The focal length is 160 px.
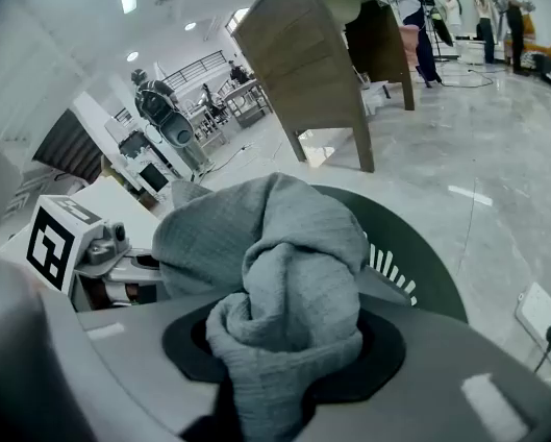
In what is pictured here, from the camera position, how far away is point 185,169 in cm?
258.4

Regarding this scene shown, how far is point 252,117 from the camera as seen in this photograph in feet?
9.172

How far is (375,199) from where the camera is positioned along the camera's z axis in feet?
1.553

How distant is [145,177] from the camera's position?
2002 mm

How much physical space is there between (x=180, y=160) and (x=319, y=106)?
2.778 meters

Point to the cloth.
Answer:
(282, 292)

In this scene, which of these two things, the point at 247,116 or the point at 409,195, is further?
the point at 247,116

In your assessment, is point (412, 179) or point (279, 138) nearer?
point (412, 179)

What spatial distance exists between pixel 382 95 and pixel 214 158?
7.454ft

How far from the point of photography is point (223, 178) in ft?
4.426

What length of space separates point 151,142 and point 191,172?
92.2cm

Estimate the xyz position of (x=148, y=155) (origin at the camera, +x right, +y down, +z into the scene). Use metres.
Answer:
(-1.916, -0.939, 1.895)

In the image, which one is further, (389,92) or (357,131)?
(389,92)

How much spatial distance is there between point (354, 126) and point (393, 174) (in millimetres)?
234

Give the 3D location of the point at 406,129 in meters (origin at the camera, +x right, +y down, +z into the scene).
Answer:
(0.686, -0.470, 0.593)

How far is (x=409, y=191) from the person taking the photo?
1.364ft

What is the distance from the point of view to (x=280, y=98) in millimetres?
589

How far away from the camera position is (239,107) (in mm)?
2585
